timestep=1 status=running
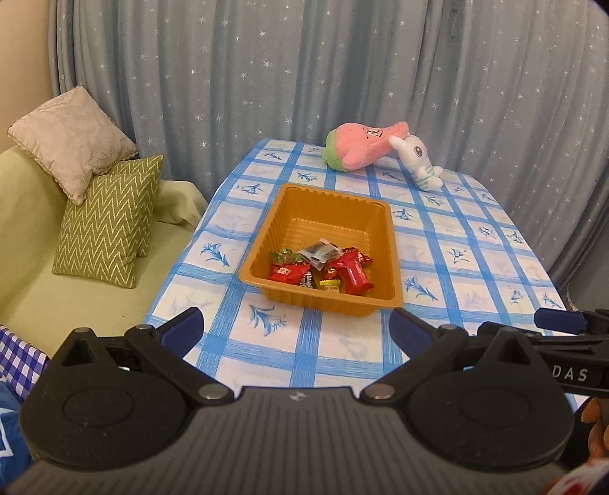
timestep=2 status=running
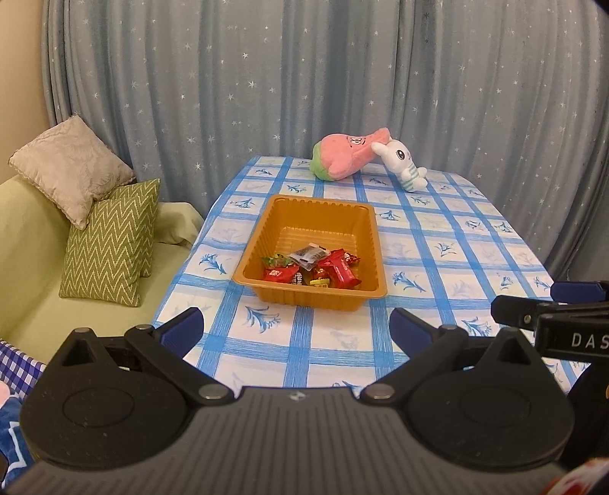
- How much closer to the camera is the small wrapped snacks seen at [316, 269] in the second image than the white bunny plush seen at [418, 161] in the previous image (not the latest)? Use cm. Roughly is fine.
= 20
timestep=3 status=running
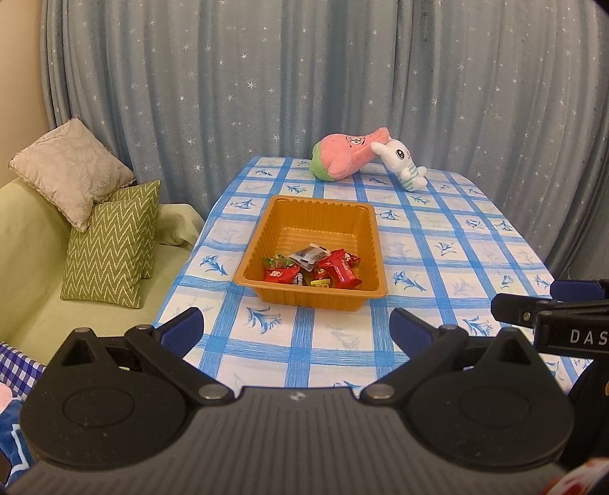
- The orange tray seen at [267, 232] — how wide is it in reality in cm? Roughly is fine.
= 21
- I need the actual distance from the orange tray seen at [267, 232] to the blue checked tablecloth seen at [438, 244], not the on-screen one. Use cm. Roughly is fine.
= 37
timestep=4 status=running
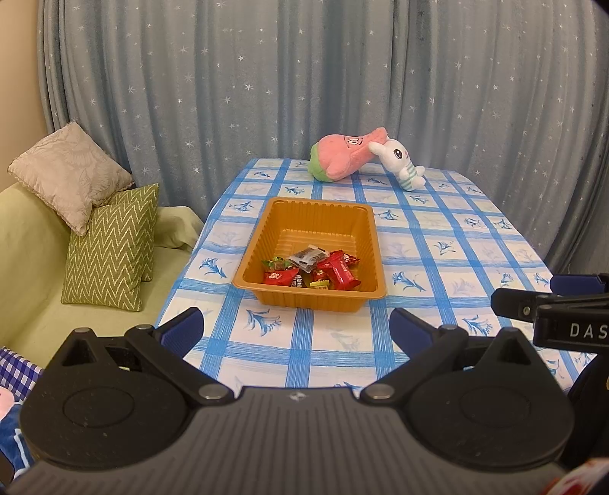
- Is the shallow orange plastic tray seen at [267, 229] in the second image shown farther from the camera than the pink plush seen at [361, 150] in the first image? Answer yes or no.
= no
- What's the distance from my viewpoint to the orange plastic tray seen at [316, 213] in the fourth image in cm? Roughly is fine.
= 59
